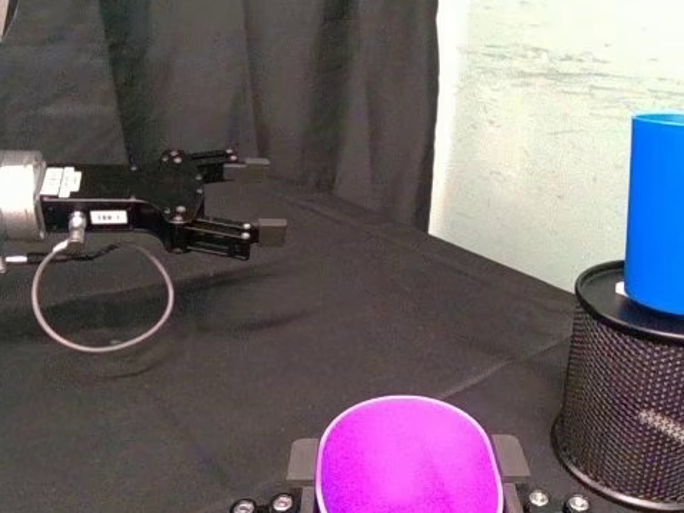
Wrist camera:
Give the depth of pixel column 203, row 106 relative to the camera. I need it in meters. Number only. 0.825
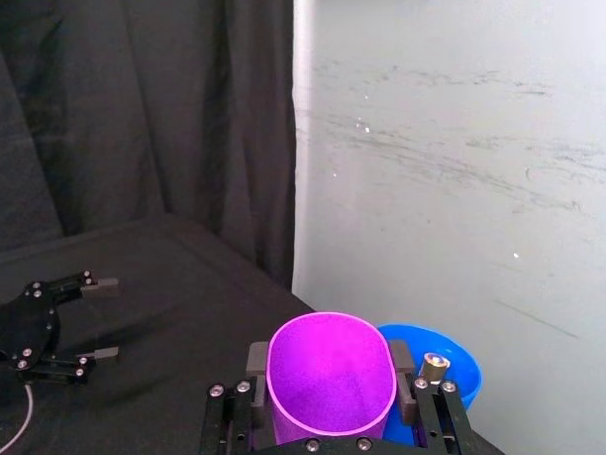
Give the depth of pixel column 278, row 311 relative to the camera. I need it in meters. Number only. 0.538
